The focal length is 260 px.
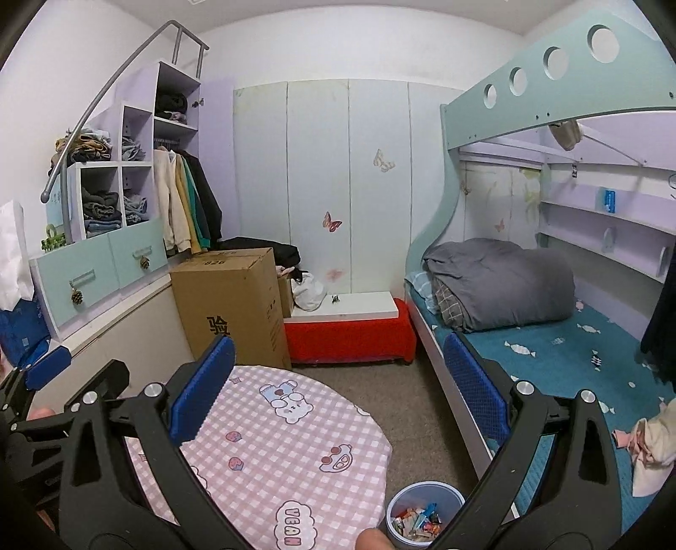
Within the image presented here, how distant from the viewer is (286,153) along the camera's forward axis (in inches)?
60.74

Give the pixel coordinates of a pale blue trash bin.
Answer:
[423, 514]

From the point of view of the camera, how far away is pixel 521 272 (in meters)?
1.105

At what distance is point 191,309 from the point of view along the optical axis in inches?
41.60

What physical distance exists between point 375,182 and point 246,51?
1361mm

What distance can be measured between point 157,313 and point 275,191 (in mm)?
1039

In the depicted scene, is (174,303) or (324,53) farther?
(324,53)

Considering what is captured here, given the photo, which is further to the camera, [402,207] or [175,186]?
[402,207]

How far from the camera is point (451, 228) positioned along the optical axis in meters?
1.654

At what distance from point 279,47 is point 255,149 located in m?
0.798

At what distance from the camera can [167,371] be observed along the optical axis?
3.022 feet

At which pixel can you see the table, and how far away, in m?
(279,444), 0.365 m

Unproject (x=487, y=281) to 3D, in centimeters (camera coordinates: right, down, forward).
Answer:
(72.7, 10.4, 113.3)

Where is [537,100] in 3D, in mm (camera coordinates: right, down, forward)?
(662, -535, 557)

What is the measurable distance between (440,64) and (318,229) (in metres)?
1.485

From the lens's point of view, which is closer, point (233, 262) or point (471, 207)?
point (233, 262)

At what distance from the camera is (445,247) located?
5.091 ft

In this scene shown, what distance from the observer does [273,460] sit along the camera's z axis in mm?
331

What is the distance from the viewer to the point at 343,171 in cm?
157.5

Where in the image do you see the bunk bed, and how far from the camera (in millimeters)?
[549,351], 851 millimeters
